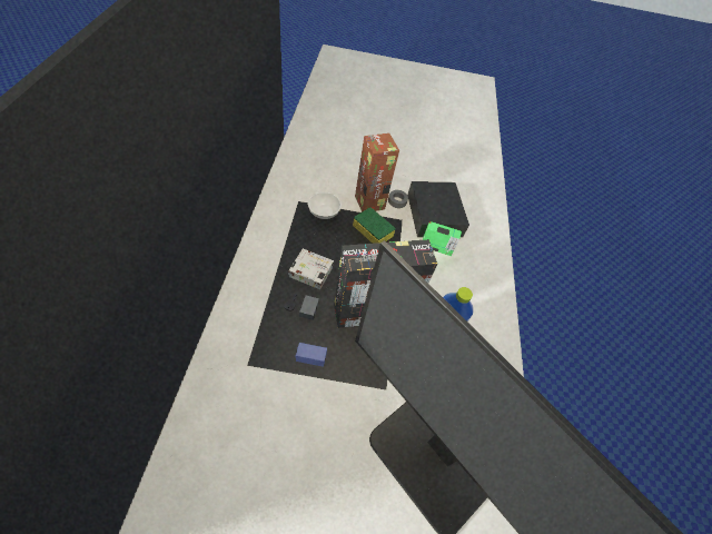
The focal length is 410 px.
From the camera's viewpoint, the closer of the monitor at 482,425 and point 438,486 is the monitor at 482,425.
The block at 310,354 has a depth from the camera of 0.845 meters.
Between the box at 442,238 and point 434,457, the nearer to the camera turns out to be point 434,457.
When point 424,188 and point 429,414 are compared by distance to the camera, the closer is point 429,414.
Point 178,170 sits 1.011 meters from the camera.
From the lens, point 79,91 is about 0.637 meters away.
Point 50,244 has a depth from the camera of 0.637 meters.
